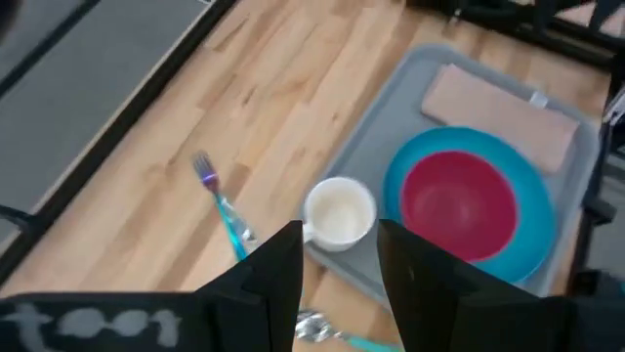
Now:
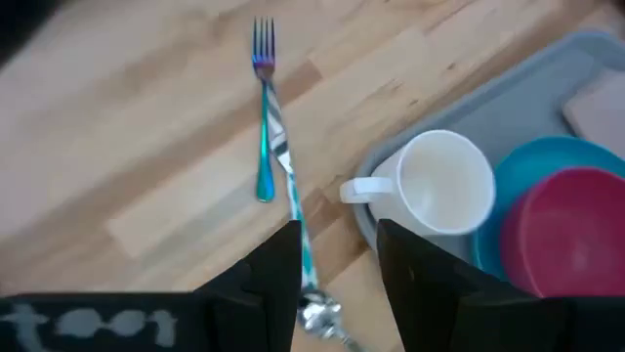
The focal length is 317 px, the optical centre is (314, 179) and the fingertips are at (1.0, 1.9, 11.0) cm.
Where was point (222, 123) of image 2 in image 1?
[199, 232]
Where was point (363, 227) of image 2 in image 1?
[316, 257]
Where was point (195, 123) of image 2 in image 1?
[182, 240]
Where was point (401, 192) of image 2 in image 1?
[317, 230]
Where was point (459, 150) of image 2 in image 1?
[341, 185]
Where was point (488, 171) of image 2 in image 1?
[364, 191]
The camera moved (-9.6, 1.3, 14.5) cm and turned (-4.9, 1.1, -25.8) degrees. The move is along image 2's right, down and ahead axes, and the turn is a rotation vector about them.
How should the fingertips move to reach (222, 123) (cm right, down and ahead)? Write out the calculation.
Match in image 1: (199, 232)
Lens distortion: small
Corrected for the turn = (199, 232) rotated by (4.9, -1.1, 25.8) degrees = (187, 149)
Shift in x = 187 - 222 = -35 px
Pixels from centre = 187 - 314 = -127 px
Depth = (focal length · move right - pixels from centre · move ahead) / shift = (317 · (-9.6) - (-127) · 14.5) / (-35) = (-3043.2 - (-1841.5)) / (-35) = -1201.7 / (-35) = 34.3 cm
Right of the camera = (x - centre x) · depth / focal length = (222 - 314) · 34.3 / 317 = -10.0 cm
Down from the camera = (y - centre y) · depth / focal length = (123 - 179) · 34.3 / 317 = -6.1 cm
From the fingertips = (right, down, depth) - fingertips = (-10.0, -6.1, 34.3) - (1.0, 1.9, 11.0) = (-11.0, -8.0, 23.3) cm
Would the fingertips close on that exact spot? no
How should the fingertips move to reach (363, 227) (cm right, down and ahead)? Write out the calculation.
Match in image 1: (316, 257)
Lens distortion: small
Corrected for the turn = (316, 257) rotated by (4.9, -1.1, 25.8) degrees = (282, 222)
Shift in x = 282 - 363 = -81 px
Pixels from centre = 282 - 314 = -32 px
Depth = (focal length · move right - pixels from centre · move ahead) / shift = (317 · (-9.6) - (-32) · 14.5) / (-81) = (-3043.2 - (-464)) / (-81) = -2579.2 / (-81) = 31.8 cm
Right of the camera = (x - centre x) · depth / focal length = (363 - 314) · 31.8 / 317 = 4.9 cm
Down from the camera = (y - centre y) · depth / focal length = (227 - 179) · 31.8 / 317 = 4.8 cm
From the fingertips = (right, down, depth) - fingertips = (4.9, 4.8, 31.8) - (1.0, 1.9, 11.0) = (3.9, 2.9, 20.8) cm
Would the fingertips close on that exact spot? no
